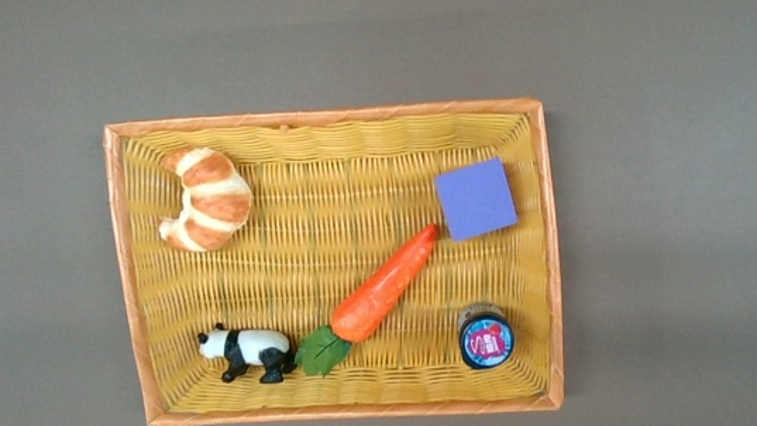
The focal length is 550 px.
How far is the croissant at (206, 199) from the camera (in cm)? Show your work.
Physical size ≈ 9.6 cm
Opposite edges: (204, 251), (208, 148)
Size in pixels = √((208 − 204)² + (251 − 148)²) = 103 px
Depth = focal length × physical size / size in pixels = 550 × 9.6 / 103 = 51.3 cm
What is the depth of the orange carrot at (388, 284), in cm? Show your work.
Physical size ≈ 13.3 cm
Opposite edges: (338, 335), (436, 238)
Size in pixels = √((436 − 338)² + (335 − 238)²) = 138 px
Depth = focal length × physical size / size in pixels = 550 × 13.3 / 138 = 53.0 cm
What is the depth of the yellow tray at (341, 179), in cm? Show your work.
Physical size ≈ 39.8 cm
Opposite edges: (121, 278), (557, 252)
Size in pixels = √((557 − 121)² + (278 − 252)²) = 437 px
Depth = focal length × physical size / size in pixels = 550 × 39.8 / 437 = 50.1 cm
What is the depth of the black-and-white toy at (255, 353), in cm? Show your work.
Physical size ≈ 9.1 cm
Opposite edges: (200, 351), (293, 355)
Size in pixels = √((293 − 200)² + (355 − 351)²) = 93 px
Depth = focal length × physical size / size in pixels = 550 × 9.1 / 93 = 53.8 cm
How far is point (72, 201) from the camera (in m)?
0.553
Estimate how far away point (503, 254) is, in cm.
54.3
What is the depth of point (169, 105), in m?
0.543
